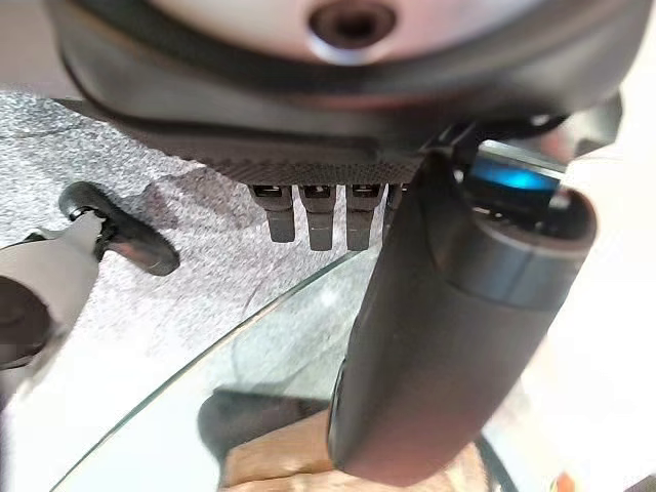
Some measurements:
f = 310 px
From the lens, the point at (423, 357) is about 62 millimeters away.
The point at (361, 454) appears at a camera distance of 86 millimeters.
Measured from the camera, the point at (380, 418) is 76 millimeters away.
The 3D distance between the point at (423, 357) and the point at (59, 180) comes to 641 millimeters.
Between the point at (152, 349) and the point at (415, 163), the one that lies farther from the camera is the point at (152, 349).
